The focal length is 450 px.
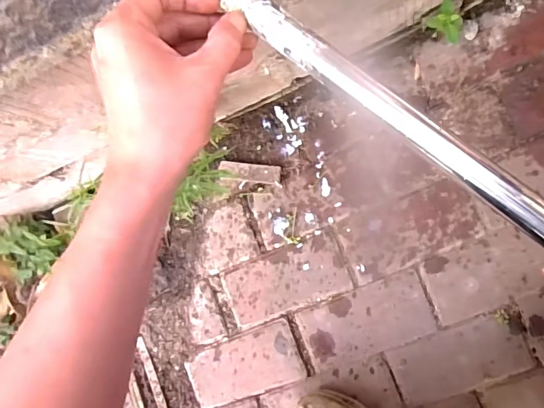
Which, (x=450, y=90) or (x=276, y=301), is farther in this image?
(x=276, y=301)

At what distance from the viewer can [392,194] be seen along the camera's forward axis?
64.6 cm

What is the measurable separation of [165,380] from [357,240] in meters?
0.401

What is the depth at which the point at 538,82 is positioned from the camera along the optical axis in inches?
23.07

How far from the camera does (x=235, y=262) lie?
730 millimetres

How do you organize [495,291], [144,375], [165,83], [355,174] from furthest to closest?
[144,375], [355,174], [495,291], [165,83]

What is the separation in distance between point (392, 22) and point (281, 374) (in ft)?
1.757

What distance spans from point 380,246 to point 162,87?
442 millimetres

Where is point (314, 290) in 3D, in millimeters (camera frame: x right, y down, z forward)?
(67, 133, 675)

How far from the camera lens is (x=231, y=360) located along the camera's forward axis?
725 millimetres

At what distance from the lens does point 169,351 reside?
2.529 feet

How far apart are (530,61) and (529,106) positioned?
0.063 m

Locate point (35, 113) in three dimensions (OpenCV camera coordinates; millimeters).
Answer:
(-230, -89, 500)

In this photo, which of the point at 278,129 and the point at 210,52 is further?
the point at 278,129

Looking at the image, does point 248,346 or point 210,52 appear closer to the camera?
point 210,52

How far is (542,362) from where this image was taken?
566 mm

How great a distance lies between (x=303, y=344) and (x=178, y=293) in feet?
0.737

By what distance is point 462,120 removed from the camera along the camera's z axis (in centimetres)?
61.3

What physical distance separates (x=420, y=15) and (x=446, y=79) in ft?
0.319

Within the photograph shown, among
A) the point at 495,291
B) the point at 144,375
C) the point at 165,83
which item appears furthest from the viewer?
the point at 144,375

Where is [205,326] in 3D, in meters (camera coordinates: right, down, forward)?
(-0.102, 0.200, 0.740)

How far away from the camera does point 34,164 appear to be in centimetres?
61.7

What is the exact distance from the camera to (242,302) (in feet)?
2.362
